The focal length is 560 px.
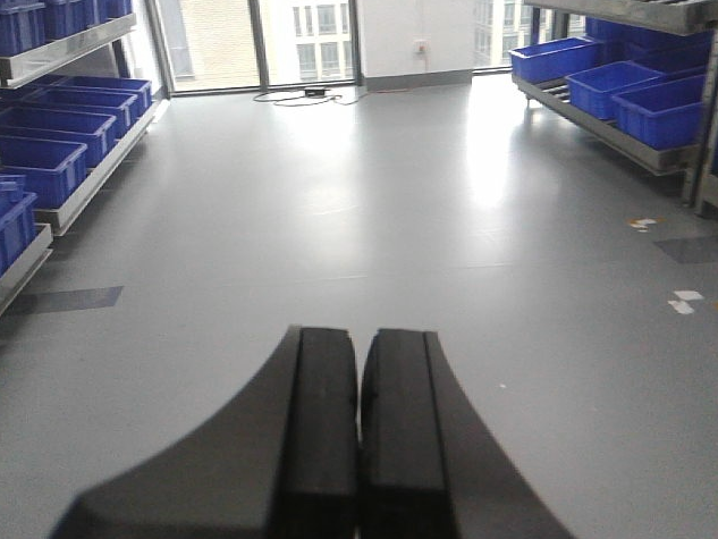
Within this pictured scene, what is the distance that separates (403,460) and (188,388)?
149.5 cm

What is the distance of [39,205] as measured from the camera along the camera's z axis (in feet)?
6.773

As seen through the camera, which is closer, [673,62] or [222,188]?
[222,188]

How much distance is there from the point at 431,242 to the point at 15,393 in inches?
56.22

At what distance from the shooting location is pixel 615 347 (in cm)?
151.6

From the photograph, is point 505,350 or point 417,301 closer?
point 505,350

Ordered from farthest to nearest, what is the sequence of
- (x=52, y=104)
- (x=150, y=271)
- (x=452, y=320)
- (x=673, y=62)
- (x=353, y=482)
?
(x=673, y=62), (x=52, y=104), (x=150, y=271), (x=452, y=320), (x=353, y=482)

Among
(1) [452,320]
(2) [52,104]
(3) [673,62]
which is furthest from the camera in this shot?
(3) [673,62]

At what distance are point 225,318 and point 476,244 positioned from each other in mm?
955

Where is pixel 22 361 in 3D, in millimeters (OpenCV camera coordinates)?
(-980, 267, 1639)

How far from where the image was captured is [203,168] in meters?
3.152

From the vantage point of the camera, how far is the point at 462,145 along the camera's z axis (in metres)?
3.199

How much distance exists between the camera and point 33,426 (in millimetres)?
1397

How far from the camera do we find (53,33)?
7.363 feet

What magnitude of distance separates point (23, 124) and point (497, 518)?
124.73 inches

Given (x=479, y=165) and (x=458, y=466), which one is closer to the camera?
(x=458, y=466)

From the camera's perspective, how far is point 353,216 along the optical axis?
2422 mm

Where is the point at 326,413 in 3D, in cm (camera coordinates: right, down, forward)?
(-0.6, 2.5, 9.7)

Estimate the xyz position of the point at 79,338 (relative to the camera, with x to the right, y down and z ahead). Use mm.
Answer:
(-855, 212, 1725)

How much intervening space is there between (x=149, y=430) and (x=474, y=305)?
3.197 ft

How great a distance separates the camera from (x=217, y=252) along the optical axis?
7.199ft

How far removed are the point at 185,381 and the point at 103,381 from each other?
22.8cm

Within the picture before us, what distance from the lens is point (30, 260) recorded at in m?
1.814
